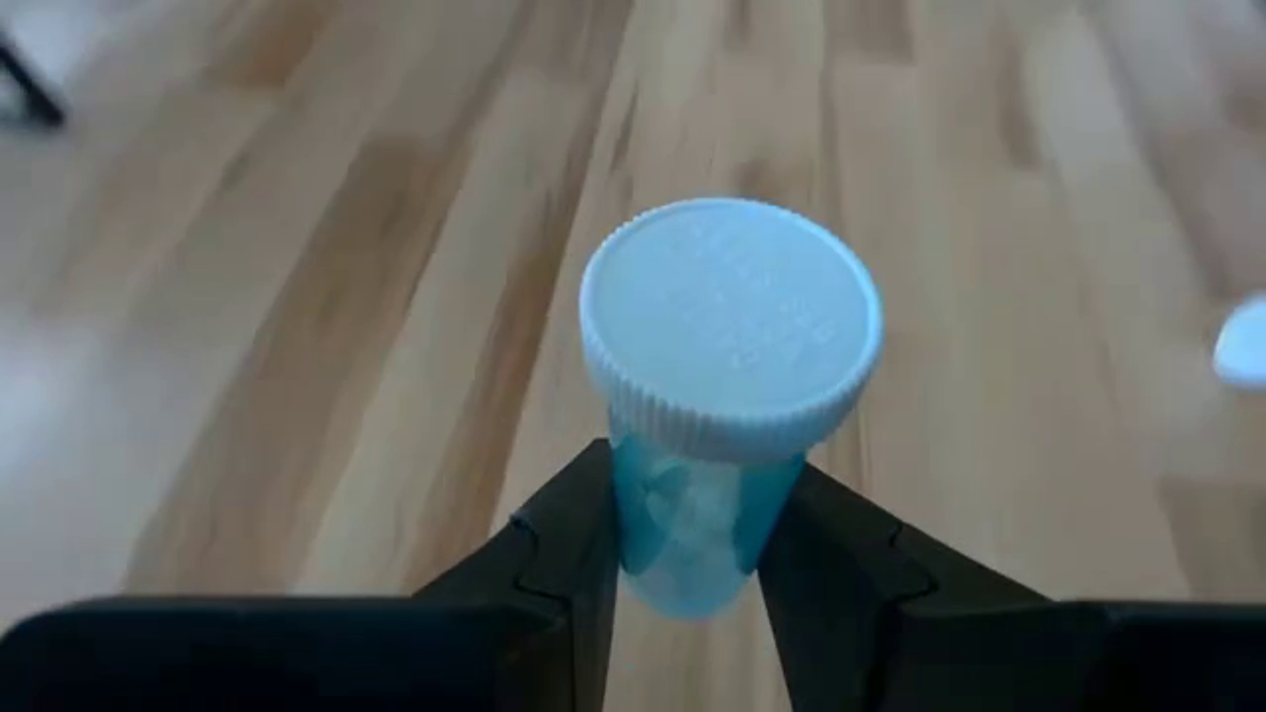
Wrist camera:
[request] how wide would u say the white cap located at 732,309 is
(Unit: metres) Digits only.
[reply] 0.028
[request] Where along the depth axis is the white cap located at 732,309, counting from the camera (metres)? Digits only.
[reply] 0.061
